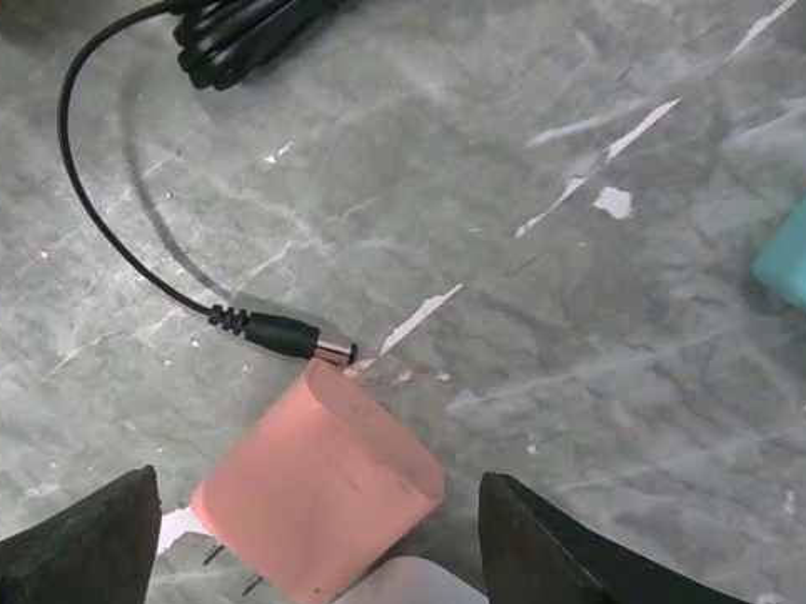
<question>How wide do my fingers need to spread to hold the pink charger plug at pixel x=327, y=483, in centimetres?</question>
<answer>5</answer>
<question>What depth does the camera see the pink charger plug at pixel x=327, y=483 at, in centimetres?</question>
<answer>16</answer>
